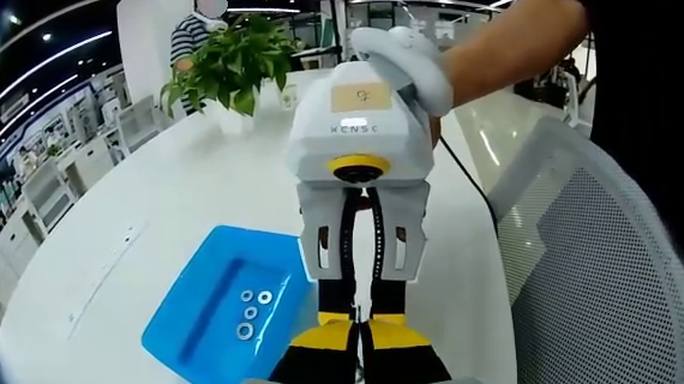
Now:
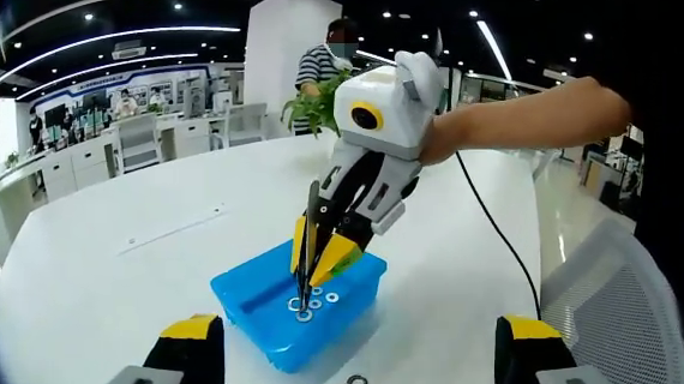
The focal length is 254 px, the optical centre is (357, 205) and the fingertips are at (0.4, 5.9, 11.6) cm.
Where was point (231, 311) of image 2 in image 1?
[171, 365]
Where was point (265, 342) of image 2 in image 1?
out of view
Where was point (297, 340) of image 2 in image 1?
[247, 364]
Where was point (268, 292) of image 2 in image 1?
[202, 317]
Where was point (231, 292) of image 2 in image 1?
[165, 341]
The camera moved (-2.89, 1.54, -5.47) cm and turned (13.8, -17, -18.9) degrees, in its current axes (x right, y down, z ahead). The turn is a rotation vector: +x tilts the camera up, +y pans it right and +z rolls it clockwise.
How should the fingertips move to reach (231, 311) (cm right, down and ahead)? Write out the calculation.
Match in image 1: (171, 365)
Lens distortion: too large to triangulate
Depth by eye ≈ 19.7 cm
Right of the camera ≈ -11.6 cm
Down from the camera ≈ 9.7 cm
Offset = (right, down, depth) - fingertips = (-11.6, 9.7, 19.7) - (0.4, 5.9, 11.6) = (-12.0, 3.8, 8.1) cm
Between the fingers? no
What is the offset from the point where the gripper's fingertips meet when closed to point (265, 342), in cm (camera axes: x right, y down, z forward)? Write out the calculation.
Match in image 1: out of view, so can't triangulate
Depth by eye ≈ 17.4 cm
Right of the camera ≈ -7.4 cm
Down from the camera ≈ 11.1 cm
Offset = (right, down, depth) - fingertips = (-7.4, 11.1, 17.4) - (0.4, 5.9, 11.6) = (-7.8, 5.2, 5.8) cm
Between the fingers? no
